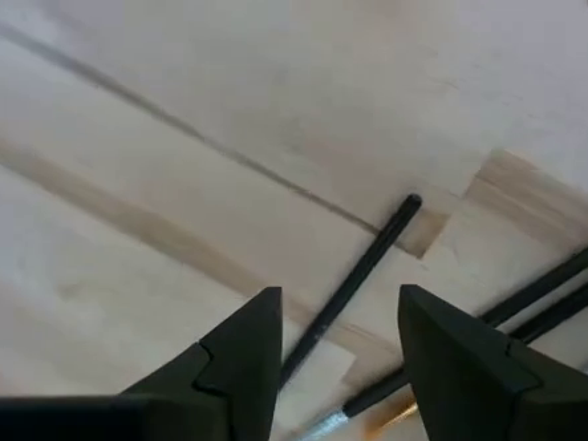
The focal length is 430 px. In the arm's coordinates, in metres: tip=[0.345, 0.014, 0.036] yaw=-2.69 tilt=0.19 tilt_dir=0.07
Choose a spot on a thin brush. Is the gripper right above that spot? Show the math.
Thin brush: pixel (344, 295)
Where the gripper would land: (363, 260)
Error right in the image ≈ -0.006 m
Error up in the image ≈ -0.014 m
Image right, in the arm's axes = (cos(yaw), sin(yaw)) = (cos(-2.69), sin(-2.69)) = (-0.900, -0.436)
Image up, in the arm's axes = (-sin(yaw), cos(yaw)) = (0.436, -0.900)
Move = error right * image right + error up * image up = -0.006 * (-0.900, -0.436) + (-0.014) * (0.436, -0.900) = (-0.001, 0.015) m
Goal = tip + move = (0.345, 0.014) + (-0.001, 0.015) = (0.344, 0.029) m
Distance to move = sqrt((-0.001)^2 + 0.015^2) = 0.015 m
Lined up (within 0.02 m)? 0.015 < 0.02, so yes
